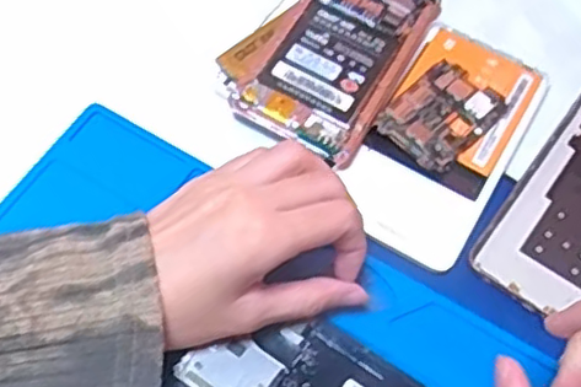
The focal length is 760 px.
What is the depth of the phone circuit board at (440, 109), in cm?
41.1
